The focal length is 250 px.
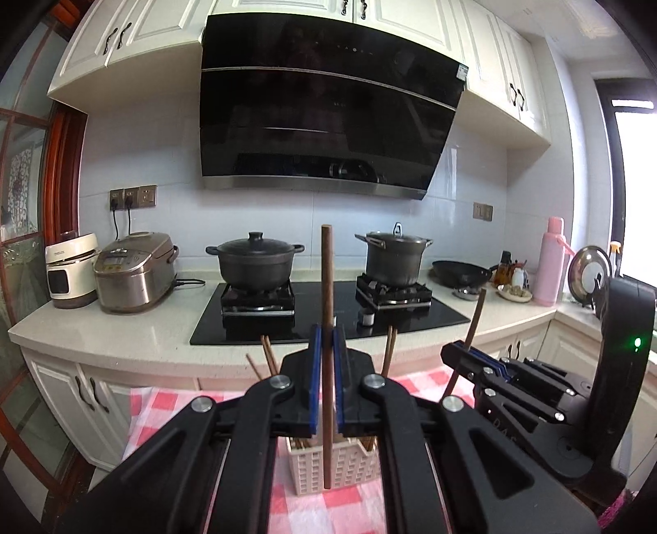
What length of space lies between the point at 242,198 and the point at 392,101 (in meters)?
0.676

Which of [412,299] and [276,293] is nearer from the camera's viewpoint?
[276,293]

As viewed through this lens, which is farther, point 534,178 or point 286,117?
point 534,178

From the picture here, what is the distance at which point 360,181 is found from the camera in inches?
36.54

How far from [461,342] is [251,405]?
0.173 metres

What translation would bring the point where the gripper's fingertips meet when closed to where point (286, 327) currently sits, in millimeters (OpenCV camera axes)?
(-106, 111, 508)

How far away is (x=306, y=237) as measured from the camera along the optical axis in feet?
3.453

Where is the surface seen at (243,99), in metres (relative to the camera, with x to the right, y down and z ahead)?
(-0.260, -0.530, 0.626)

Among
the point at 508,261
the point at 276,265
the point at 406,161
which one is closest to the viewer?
the point at 276,265

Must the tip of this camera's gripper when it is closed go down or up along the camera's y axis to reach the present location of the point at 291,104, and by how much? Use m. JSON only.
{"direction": "up", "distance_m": 0.557}

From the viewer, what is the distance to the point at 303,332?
618 mm

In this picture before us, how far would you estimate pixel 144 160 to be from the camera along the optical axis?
79.0 centimetres

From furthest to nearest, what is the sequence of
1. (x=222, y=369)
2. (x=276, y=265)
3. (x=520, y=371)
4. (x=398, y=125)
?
(x=398, y=125) > (x=276, y=265) > (x=222, y=369) > (x=520, y=371)

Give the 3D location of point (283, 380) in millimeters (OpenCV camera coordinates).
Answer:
(-15, 37, 80)

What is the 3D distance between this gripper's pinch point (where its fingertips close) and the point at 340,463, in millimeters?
254

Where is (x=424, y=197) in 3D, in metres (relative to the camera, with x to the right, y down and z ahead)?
(0.471, -0.353, 1.137)

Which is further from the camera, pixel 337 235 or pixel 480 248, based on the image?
pixel 480 248

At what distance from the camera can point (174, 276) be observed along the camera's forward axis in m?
0.792

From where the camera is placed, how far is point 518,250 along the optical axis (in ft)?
3.966

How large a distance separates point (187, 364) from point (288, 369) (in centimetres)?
47.4

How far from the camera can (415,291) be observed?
812 mm

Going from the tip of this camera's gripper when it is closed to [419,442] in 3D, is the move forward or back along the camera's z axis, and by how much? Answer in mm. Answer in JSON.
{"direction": "back", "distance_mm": 79}

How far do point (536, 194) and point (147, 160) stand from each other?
1.962 metres

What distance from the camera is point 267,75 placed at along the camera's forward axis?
58.2 cm

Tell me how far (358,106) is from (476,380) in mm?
842

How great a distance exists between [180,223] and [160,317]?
45.8 cm

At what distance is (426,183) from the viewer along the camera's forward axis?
97.5 cm
